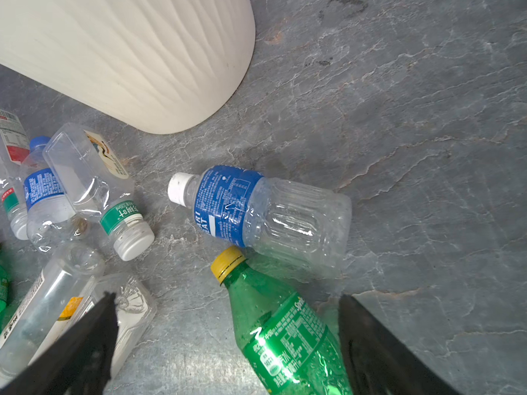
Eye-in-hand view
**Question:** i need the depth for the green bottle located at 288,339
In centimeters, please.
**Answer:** About 17.4 centimeters.

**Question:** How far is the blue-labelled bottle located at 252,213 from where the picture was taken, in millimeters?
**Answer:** About 202 millimeters.

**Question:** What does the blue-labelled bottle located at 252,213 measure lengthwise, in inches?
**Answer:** About 6.3 inches.

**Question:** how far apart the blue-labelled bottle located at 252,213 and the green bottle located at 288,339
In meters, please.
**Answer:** About 0.083 meters.

